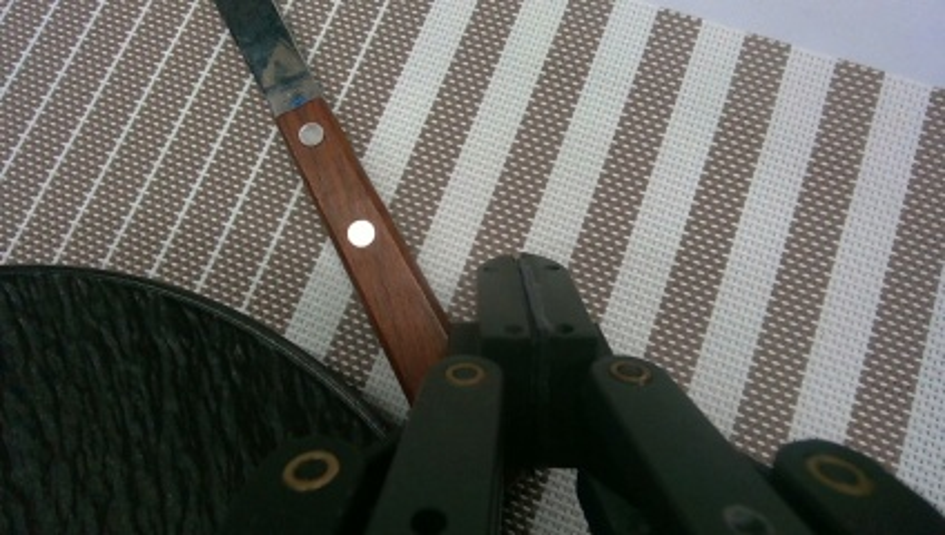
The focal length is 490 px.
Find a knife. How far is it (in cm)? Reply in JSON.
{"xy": [357, 239], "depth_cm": 10.5}
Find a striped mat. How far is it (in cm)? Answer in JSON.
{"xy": [714, 201], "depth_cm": 11.3}
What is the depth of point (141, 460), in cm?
9.6
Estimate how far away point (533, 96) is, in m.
0.12
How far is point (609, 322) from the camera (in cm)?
10.9
